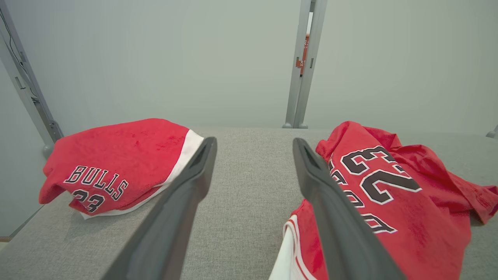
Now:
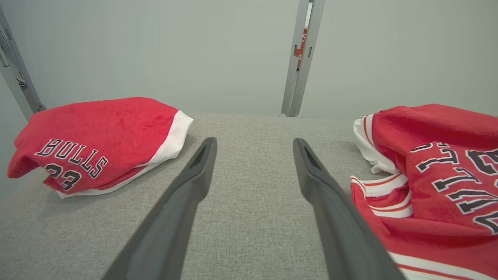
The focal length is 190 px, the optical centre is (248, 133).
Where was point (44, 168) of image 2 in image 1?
[72, 194]
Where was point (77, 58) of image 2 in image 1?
[88, 77]
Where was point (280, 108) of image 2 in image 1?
[284, 118]
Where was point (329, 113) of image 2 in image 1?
[333, 120]
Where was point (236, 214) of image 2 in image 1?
[248, 230]
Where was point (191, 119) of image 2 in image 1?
[201, 138]
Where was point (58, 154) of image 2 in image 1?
[84, 180]
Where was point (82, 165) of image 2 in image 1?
[106, 189]
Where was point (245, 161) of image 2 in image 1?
[254, 177]
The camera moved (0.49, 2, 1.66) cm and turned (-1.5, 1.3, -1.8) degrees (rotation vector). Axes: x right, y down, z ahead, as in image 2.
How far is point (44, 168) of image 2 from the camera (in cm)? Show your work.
Match in image 1: (72, 194)
Lens distortion: too large to triangulate
Depth by eye: about 17.4 cm
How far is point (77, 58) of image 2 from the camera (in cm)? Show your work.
Match in image 1: (88, 77)
Lens distortion: too large to triangulate
Depth by eye: about 63.5 cm
